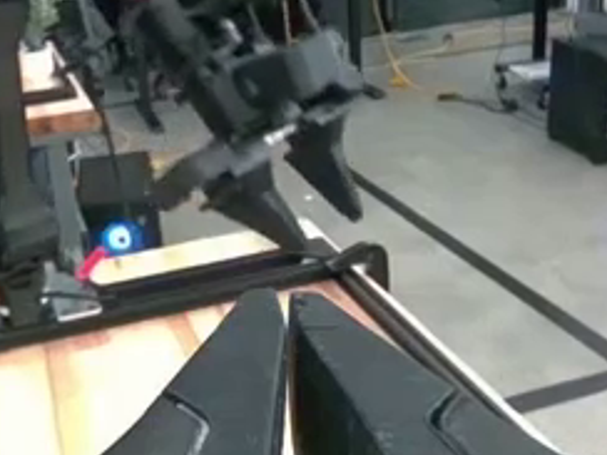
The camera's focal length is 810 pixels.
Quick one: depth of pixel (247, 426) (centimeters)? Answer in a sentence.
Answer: The estimated depth of pixel (247, 426) from the camera is 7.0 cm.
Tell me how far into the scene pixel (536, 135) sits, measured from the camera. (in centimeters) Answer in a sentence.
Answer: The distance between the lens and pixel (536, 135) is 413.1 cm.
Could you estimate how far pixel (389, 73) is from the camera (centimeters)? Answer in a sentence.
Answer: The distance from the camera to pixel (389, 73) is 526.9 cm.
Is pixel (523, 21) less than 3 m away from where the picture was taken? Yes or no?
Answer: no
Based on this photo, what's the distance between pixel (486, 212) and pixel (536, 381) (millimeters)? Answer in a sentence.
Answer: Measured in 3D, the distance from pixel (486, 212) to pixel (536, 381) is 1155 mm.
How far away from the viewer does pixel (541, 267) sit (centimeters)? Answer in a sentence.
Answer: Measured from the camera, pixel (541, 267) is 285.7 cm away.
